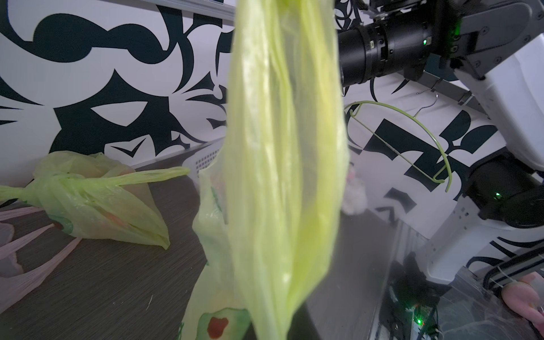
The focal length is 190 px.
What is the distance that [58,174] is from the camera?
0.303m

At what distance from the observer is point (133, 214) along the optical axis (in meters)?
0.362

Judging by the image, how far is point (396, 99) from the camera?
2.111ft

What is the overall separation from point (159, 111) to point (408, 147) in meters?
0.817

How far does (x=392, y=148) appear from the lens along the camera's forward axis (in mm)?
698

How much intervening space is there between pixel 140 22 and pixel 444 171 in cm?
93.4

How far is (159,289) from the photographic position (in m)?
0.369

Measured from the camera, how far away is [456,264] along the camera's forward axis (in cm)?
37.1

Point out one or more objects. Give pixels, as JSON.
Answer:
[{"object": "green strip", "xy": [282, 148]}]

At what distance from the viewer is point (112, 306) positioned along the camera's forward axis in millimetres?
332

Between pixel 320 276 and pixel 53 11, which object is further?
pixel 53 11

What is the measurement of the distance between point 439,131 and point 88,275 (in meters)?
0.940

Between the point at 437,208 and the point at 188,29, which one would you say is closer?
the point at 188,29

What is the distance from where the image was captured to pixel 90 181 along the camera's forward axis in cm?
32.0

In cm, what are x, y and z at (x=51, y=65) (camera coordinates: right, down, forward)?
(-42.6, -17.3, 35.8)

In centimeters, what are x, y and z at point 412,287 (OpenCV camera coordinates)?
(32.7, 28.2, 46.0)

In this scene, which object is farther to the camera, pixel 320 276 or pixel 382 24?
pixel 382 24

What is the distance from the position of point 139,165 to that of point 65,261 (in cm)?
27.3
